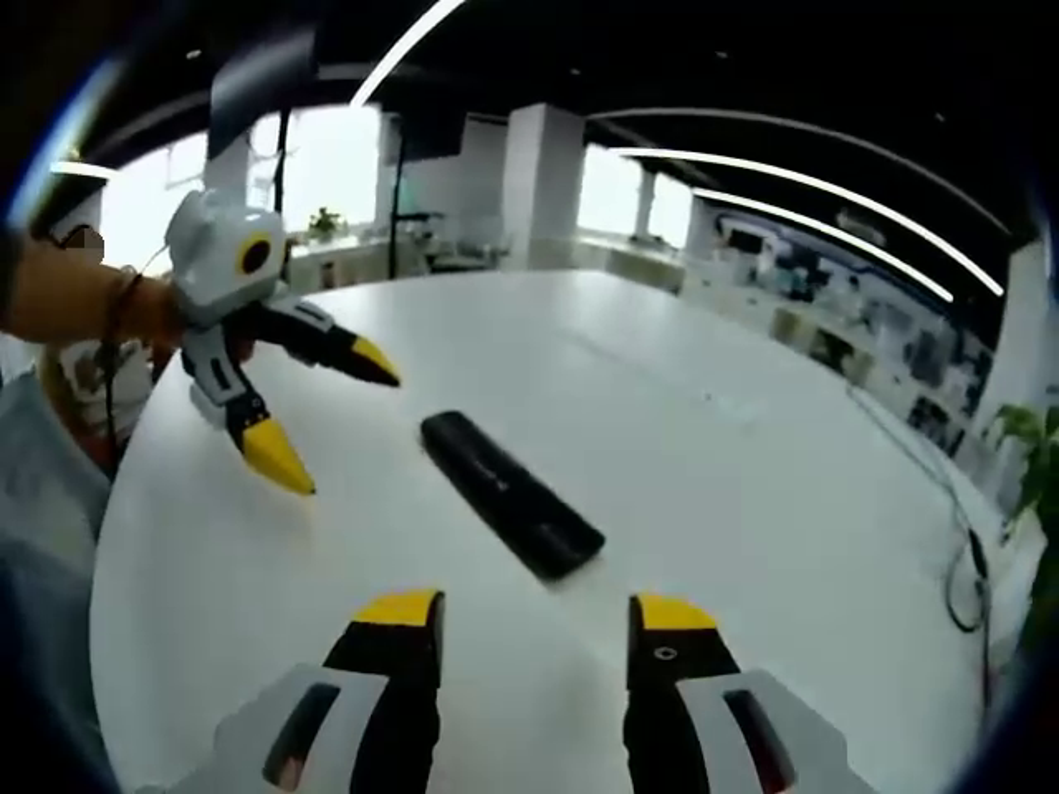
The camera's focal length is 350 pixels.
2 cm: is the remote control at (508,492) wider than that?
A) No
B) Yes
B
Can you tell how far the remote control at (508,492) is from the camera?
A) 32.1 cm
B) 20.4 cm
B
